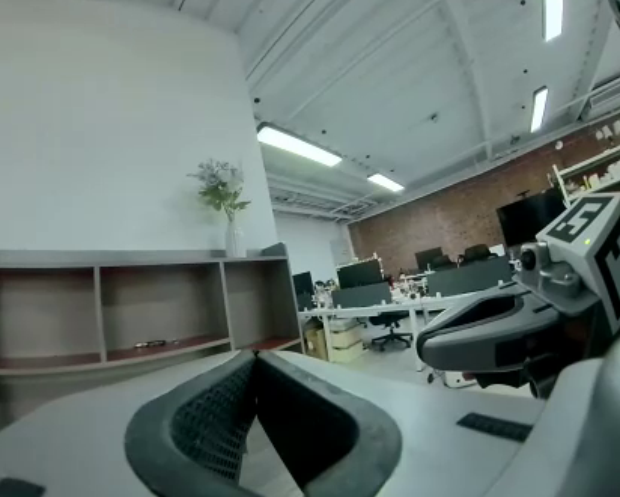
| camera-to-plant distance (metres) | 0.75 |
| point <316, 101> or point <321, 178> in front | point <316, 101> |
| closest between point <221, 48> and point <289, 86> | point <221, 48> |
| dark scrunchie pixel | Not in view. |
